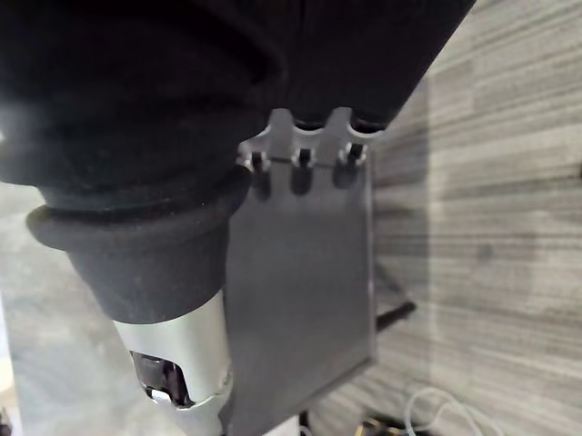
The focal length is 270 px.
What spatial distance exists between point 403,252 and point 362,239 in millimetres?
276

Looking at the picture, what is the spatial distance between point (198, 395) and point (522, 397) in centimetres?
72.7

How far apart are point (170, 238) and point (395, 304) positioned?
76.3cm

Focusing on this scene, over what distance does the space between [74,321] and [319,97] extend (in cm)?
26.5

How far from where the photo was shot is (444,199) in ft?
1.987

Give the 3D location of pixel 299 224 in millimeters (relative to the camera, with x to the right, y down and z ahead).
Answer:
(20, -5, 377)

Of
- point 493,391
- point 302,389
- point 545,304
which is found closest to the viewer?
point 302,389

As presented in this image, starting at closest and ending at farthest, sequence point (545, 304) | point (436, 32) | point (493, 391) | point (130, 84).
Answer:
1. point (130, 84)
2. point (436, 32)
3. point (545, 304)
4. point (493, 391)

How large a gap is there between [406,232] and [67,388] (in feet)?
2.218

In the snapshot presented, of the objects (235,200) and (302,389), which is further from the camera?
(302,389)

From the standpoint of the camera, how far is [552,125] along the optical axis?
1.505ft

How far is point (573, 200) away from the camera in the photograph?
447 millimetres

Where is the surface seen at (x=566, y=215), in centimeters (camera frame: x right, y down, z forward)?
(48.0, -2.1, 45.6)

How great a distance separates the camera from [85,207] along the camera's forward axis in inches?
1.88

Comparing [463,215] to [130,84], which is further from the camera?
[463,215]

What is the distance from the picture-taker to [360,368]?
0.479m

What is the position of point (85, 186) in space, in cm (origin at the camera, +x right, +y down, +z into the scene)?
(-3.3, -0.7, 4.4)

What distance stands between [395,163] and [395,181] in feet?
0.141

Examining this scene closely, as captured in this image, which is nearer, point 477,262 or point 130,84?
point 130,84

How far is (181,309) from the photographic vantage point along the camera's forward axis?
65 mm

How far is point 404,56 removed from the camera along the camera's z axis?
0.064 metres

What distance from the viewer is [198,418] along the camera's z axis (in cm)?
7.7

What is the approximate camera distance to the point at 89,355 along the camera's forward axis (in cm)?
23.1
